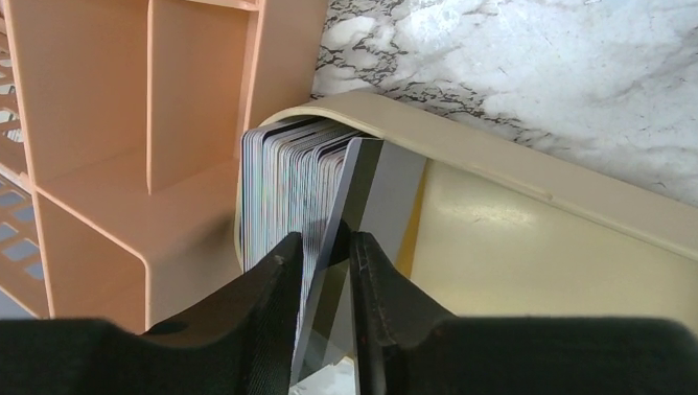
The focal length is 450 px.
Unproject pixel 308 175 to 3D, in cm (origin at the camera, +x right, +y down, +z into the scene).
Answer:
(-1.3, -0.7, 14.3)

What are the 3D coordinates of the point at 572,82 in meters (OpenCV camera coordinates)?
(0.075, -0.039, 0.150)

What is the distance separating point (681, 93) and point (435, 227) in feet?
0.317

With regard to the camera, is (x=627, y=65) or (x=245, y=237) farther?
(x=245, y=237)

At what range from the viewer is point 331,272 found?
0.499ft

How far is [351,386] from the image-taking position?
0.263 meters

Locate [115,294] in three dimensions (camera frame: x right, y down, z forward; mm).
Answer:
(-119, 49, 231)

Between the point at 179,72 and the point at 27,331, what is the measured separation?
0.482ft

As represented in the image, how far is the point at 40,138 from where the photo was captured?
6.38 inches

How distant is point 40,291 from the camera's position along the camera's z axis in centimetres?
22.6

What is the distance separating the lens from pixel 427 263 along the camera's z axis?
0.656 feet

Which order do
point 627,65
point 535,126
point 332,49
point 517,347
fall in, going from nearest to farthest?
point 517,347
point 627,65
point 535,126
point 332,49

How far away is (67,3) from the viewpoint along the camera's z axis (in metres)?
0.149

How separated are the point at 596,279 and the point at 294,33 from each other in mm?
146

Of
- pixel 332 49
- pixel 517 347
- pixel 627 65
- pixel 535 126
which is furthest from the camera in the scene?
pixel 332 49

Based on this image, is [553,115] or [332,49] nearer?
[553,115]

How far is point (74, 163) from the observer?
178mm

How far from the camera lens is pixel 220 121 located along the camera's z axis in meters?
0.197

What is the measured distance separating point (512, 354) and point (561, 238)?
0.154 metres

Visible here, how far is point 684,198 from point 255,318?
0.477 ft

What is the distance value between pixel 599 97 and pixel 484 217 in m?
0.060

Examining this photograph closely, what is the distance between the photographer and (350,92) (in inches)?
7.11

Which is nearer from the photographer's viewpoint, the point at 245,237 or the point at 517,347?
the point at 517,347
